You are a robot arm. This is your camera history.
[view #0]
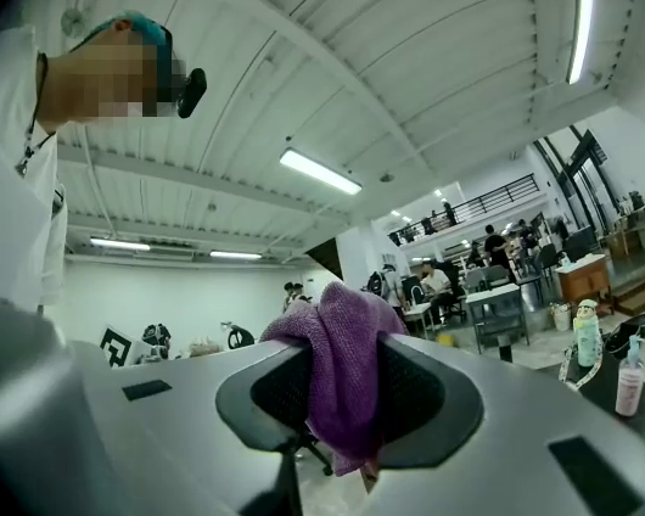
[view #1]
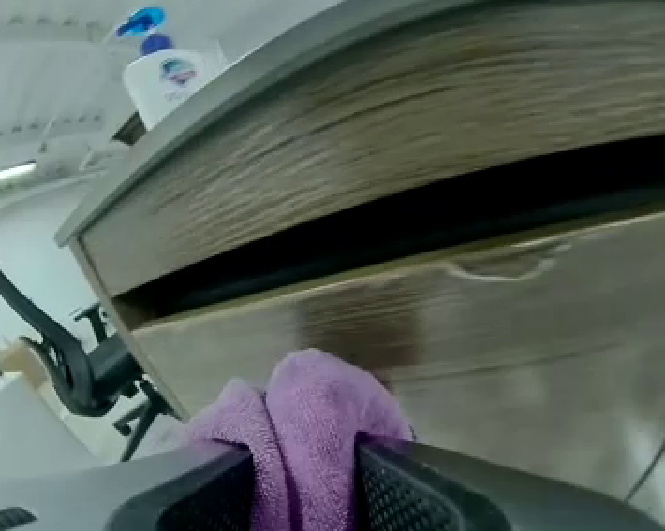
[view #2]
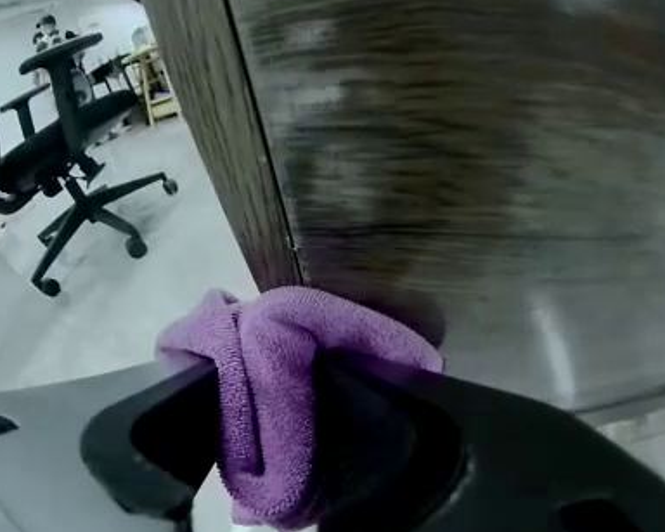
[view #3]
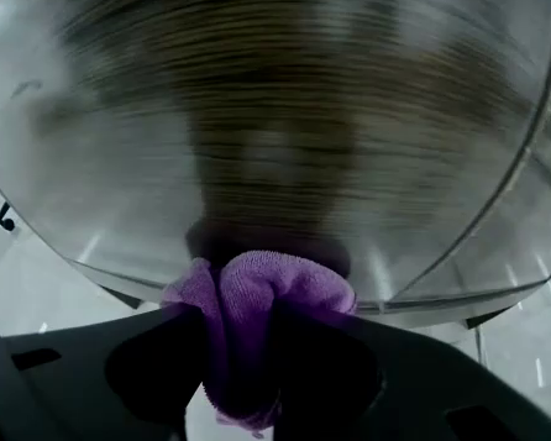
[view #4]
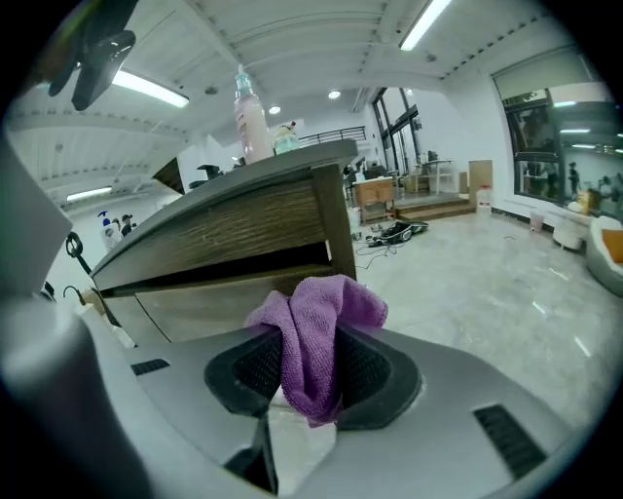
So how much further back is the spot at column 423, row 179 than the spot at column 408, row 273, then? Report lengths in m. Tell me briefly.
1.96 metres farther.
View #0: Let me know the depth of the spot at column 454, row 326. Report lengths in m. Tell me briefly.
About 2.40 metres from the camera.
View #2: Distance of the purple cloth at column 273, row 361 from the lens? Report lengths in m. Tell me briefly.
About 0.09 metres.
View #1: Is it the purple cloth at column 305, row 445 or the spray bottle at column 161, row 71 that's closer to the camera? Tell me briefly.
The nearer one is the purple cloth.
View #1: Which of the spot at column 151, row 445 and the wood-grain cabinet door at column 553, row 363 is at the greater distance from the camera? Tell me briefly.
The spot at column 151, row 445 lies farther out.
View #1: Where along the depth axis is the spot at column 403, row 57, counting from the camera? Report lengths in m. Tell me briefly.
About 0.08 metres.
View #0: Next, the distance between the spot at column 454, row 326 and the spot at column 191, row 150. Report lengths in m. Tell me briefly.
About 4.18 metres apart.
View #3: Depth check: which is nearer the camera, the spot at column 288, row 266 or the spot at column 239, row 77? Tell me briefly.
I'd say the spot at column 239, row 77.
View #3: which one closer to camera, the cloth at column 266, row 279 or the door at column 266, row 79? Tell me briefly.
The door is closest.
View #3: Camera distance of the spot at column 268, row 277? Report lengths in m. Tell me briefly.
It's roughly 0.10 metres from the lens.
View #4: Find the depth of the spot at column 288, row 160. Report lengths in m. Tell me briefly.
About 0.09 metres.
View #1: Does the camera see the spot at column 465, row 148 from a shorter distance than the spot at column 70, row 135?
yep
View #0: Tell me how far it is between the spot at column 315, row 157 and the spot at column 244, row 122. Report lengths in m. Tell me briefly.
Roughly 0.91 metres.
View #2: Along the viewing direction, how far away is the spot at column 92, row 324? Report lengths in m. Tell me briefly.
0.51 metres, roughly.
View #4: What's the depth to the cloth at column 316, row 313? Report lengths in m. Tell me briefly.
Somewhere near 0.10 metres.
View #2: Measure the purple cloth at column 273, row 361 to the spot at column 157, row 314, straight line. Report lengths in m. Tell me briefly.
I get 0.58 metres.
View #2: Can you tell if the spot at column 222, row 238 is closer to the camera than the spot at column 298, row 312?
nope
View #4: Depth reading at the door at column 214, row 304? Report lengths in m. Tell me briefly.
Approximately 0.14 metres.
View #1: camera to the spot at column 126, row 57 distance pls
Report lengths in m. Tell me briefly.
About 2.24 metres from the camera.
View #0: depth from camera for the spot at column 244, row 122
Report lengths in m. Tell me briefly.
It's 1.42 metres away.
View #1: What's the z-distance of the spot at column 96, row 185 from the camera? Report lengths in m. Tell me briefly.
It's about 0.13 metres away.
